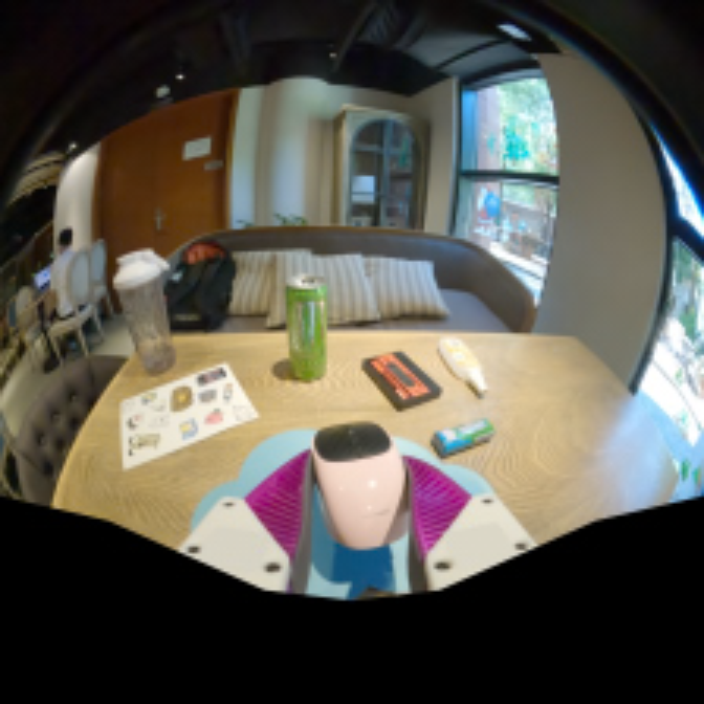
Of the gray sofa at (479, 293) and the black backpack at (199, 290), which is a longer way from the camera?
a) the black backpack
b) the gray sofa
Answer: b) the gray sofa
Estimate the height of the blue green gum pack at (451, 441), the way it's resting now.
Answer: 0.021 m
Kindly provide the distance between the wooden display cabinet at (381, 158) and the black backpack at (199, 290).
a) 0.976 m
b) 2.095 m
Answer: b) 2.095 m
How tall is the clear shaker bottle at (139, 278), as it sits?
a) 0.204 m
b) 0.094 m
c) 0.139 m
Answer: a) 0.204 m
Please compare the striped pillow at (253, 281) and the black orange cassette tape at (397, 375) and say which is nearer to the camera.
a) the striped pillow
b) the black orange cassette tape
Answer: b) the black orange cassette tape
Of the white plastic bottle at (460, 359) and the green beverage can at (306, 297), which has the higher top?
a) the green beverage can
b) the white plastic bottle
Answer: a) the green beverage can
